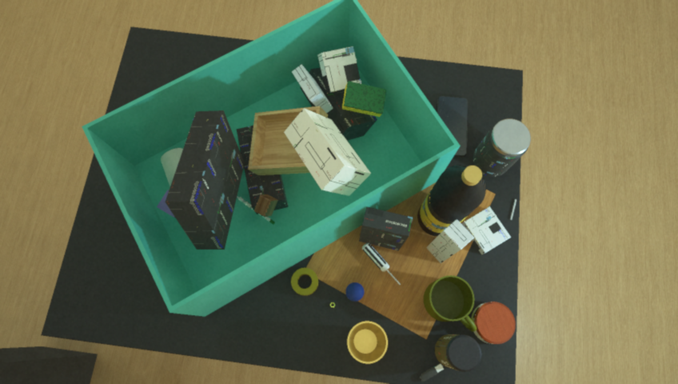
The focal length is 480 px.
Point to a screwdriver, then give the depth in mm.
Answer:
[377,259], 1039 mm

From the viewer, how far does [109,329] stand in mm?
1022

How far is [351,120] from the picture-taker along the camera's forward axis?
105.0 cm

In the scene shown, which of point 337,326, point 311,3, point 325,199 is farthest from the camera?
point 311,3

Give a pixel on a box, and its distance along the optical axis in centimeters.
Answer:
(449, 242), 90.2 centimeters

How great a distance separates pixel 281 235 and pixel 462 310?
0.426m

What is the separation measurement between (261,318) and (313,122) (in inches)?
17.28

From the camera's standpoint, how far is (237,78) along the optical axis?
40.87 inches

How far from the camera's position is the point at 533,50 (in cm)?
206.0

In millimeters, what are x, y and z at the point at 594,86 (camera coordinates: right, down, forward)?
(1074, -442, 2010)

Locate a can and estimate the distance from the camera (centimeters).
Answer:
(458, 352), 89.0 centimeters

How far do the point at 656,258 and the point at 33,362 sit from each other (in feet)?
6.980

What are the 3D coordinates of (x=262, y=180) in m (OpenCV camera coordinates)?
(-0.166, -0.025, 1.039)

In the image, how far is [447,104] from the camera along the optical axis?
115.8 cm

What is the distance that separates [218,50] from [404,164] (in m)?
0.551

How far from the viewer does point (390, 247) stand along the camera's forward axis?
1.050 m

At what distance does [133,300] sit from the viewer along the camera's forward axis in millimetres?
1039

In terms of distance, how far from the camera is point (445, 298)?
1.032 meters

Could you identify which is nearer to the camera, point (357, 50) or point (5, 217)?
point (357, 50)

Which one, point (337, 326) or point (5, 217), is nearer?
point (337, 326)
